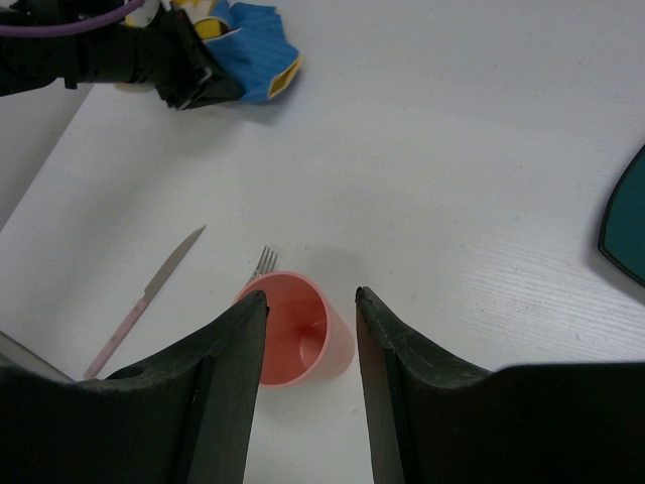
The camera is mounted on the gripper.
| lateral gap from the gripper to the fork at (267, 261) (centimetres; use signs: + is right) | -6.0 |
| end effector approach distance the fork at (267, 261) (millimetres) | 203 |
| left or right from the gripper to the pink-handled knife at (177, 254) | left |
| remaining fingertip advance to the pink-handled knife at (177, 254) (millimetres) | 237 |
